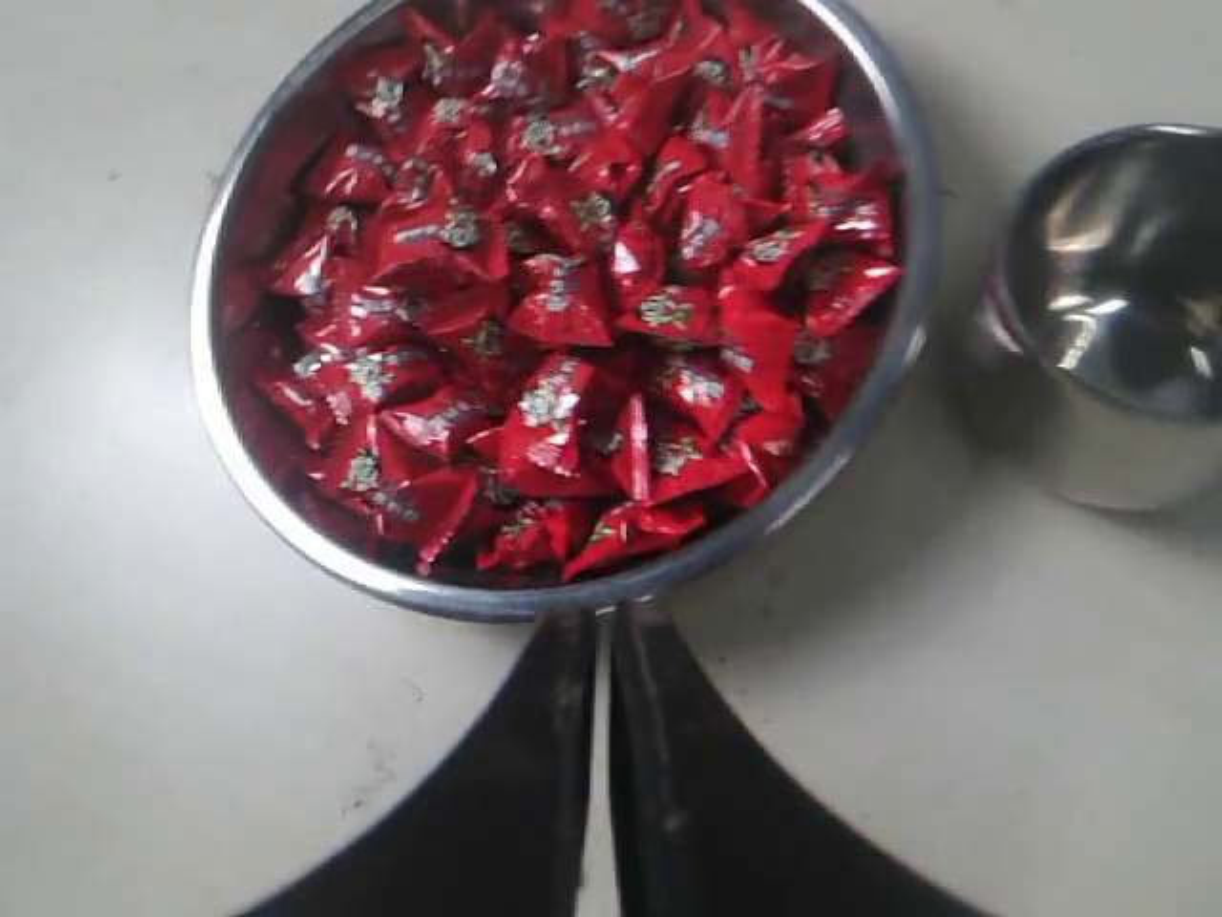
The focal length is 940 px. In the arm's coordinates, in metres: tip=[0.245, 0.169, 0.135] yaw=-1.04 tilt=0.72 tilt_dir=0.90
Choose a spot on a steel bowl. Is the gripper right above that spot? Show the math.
Steel bowl: pixel (252, 209)
Spot straight below the gripper: (763, 694)
Gap right in the picture ≈ -0.164 m
Gap up in the picture ≈ 0.159 m
Picture right, in the arm's axes = (cos(yaw), sin(yaw)) = (cos(-1.04), sin(-1.04)) = (0.506, -0.862)
Picture up, in the arm's axes = (-sin(yaw), cos(yaw)) = (0.862, 0.506)
Move = gap right · picture right + gap up · picture up = -0.164 · (0.506, -0.862) + 0.159 · (0.862, 0.506) = (0.054, 0.222) m
New position = tip + move = (0.245, 0.169) + (0.054, 0.222) = (0.299, 0.391) m
Distance to move = √(0.054² + 0.222²) = 0.228 m
Lined up (within 0.02 m)? 0.228 ≥ 0.02, so no
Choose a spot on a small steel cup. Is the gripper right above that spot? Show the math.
Small steel cup: pixel (1093, 342)
Spot straight below the gripper: (763, 694)
Gap right in the picture ≈ 0.092 m
Gap up in the picture ≈ 0.091 m
Picture right, in the arm's axes = (cos(yaw), sin(yaw)) = (cos(-1.04), sin(-1.04)) = (0.506, -0.862)
Picture up, in the arm's axes = (-sin(yaw), cos(yaw)) = (0.862, 0.506)
Move = gap right · picture right + gap up · picture up = 0.092 · (0.506, -0.862) + 0.091 · (0.862, 0.506) = (0.125, -0.033) m
New position = tip + move = (0.245, 0.169) + (0.125, -0.033) = (0.370, 0.136) m
Distance to move = √(0.125² + (-0.033)²) = 0.129 m
Lined up (within 0.02 m)? 0.129 ≥ 0.02, so no
